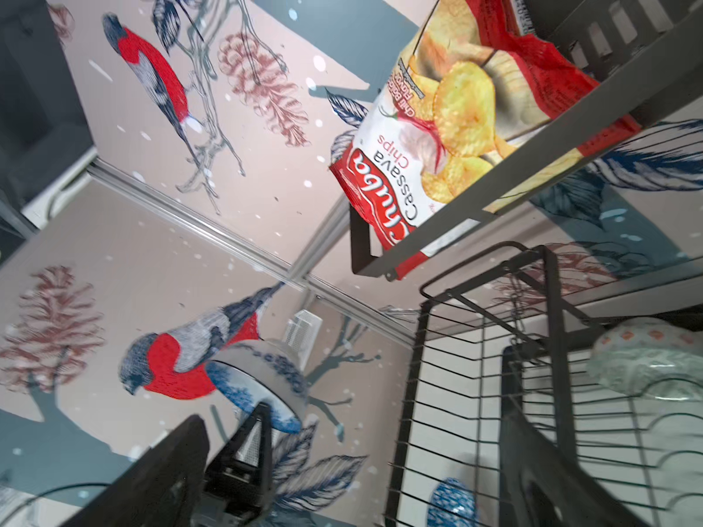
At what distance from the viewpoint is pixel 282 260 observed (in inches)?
32.28

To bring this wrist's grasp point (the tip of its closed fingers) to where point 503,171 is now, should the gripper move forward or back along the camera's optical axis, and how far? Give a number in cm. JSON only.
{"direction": "forward", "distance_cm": 12.7}

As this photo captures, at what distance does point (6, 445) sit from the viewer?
0.532 meters

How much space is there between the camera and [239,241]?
2.592 feet

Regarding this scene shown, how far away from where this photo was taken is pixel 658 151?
33.4 cm

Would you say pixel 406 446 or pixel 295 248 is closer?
pixel 406 446

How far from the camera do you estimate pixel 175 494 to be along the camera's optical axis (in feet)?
0.269

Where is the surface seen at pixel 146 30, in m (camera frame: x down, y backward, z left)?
(-0.317, -0.428, 0.298)

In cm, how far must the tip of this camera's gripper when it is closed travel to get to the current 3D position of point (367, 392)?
79.9

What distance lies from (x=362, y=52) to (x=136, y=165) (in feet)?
1.988

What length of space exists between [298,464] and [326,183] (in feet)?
2.020

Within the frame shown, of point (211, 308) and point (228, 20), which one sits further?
point (211, 308)

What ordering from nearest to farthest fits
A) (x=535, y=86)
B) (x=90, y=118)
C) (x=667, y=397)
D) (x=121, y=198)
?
(x=535, y=86)
(x=667, y=397)
(x=90, y=118)
(x=121, y=198)

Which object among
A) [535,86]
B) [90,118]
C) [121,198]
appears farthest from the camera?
[121,198]

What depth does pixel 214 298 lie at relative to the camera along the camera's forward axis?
2.460 ft

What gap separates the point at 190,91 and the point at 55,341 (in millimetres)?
538

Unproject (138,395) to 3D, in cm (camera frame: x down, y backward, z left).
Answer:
(26.0, -62.8, 44.7)

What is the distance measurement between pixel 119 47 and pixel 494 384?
845mm

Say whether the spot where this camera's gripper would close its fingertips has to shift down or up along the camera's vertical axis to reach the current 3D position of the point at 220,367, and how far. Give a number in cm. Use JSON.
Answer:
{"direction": "down", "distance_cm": 5.2}

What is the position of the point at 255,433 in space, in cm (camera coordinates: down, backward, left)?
(18.4, -34.4, 11.0)

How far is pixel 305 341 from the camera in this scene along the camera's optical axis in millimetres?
711

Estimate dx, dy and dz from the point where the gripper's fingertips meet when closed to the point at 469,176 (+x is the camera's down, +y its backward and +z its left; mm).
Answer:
(-120, -160, -102)

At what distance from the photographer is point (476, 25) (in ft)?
0.688

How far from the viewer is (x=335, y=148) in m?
0.482

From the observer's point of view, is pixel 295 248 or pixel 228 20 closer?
pixel 228 20

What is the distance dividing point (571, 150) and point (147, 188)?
0.851 meters

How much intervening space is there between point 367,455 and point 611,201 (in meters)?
0.742
